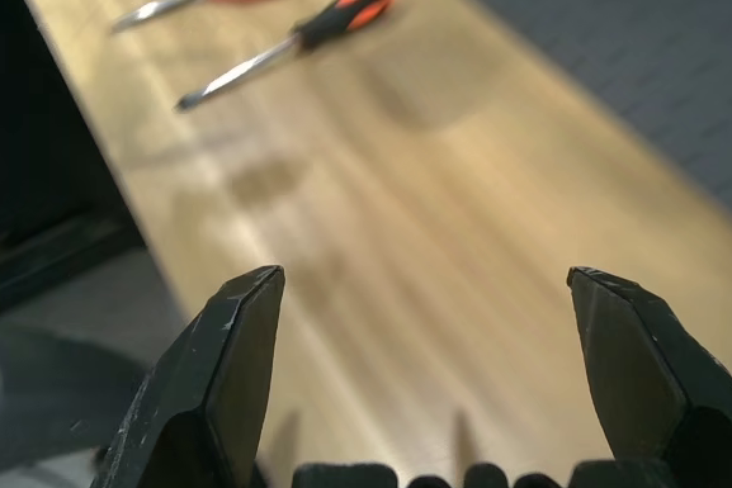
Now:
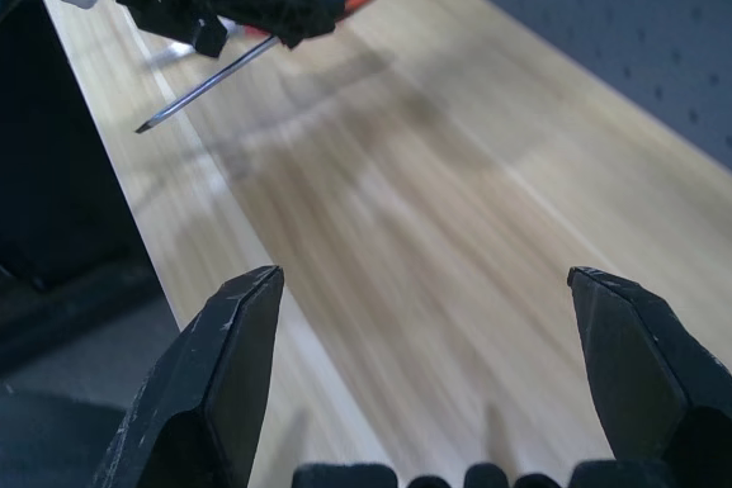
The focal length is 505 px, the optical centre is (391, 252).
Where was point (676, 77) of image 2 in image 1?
[587, 51]
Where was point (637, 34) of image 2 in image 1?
[557, 11]
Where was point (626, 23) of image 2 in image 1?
[547, 0]
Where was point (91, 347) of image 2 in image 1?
[62, 301]
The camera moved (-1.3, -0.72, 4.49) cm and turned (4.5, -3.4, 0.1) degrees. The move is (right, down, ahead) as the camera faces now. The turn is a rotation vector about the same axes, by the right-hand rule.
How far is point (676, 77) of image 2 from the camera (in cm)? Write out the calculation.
Match in image 1: (587, 51)
Lens distortion: small
Corrected for the turn = (587, 51) rotated by (-4.5, 3.4, -0.1) degrees = (616, 91)
Disparity in x = 616 − 676 = -60 px
Pixels from centre = 616 − 391 = 225 px
Depth = (focal length × move right − pixels from centre × move ahead) / disparity = (505 × (-1.3) − 225 × 4.49) / (-60) = (-656.5 − 1010.25) / (-60) = -1666.75 / (-60) = 27.8 cm
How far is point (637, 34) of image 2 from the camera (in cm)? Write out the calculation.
Match in image 1: (557, 11)
Lens distortion: small
Corrected for the turn = (557, 11) rotated by (-4.5, 3.4, -0.1) degrees = (584, 53)
Disparity in x = 584 − 637 = -53 px
Pixels from centre = 584 − 391 = 193 px
Depth = (focal length × move right − pixels from centre × move ahead) / disparity = (505 × (-1.3) − 193 × 4.49) / (-53) = (-656.5 − 866.57) / (-53) = -1523.07 / (-53) = 28.7 cm
